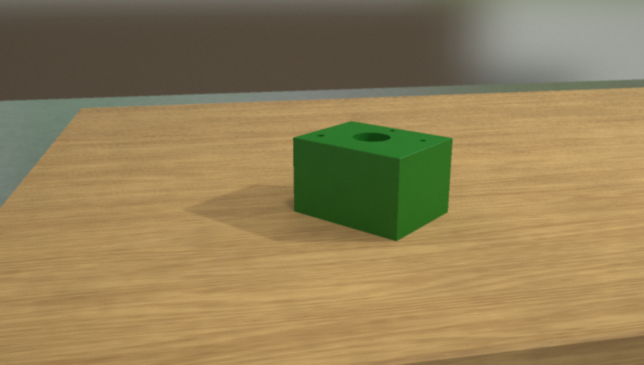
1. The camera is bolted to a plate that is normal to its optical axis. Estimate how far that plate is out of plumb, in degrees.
Roughly 18 degrees
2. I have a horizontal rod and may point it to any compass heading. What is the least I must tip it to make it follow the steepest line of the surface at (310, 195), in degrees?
Roughly 90 degrees
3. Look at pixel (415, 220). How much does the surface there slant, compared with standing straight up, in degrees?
Roughly 0 degrees
